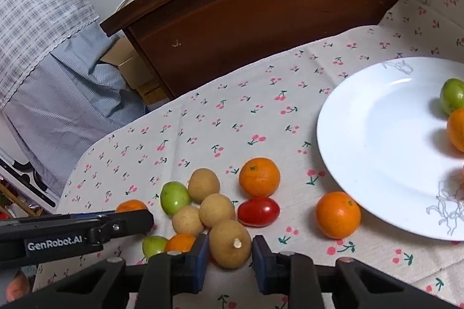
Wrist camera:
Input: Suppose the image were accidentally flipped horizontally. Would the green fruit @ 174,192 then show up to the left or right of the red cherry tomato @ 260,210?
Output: right
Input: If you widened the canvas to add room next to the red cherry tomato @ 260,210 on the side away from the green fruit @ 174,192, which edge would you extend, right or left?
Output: right
